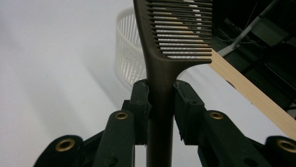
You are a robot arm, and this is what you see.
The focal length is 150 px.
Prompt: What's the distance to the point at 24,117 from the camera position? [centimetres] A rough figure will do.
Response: 21 centimetres.

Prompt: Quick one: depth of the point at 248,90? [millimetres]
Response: 378 millimetres.

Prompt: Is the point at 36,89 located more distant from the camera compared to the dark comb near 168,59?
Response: Yes.

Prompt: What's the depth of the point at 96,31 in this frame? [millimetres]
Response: 333 millimetres.

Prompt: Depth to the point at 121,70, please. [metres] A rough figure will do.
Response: 0.26 metres.

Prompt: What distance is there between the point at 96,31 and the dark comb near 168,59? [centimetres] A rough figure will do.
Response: 29 centimetres.

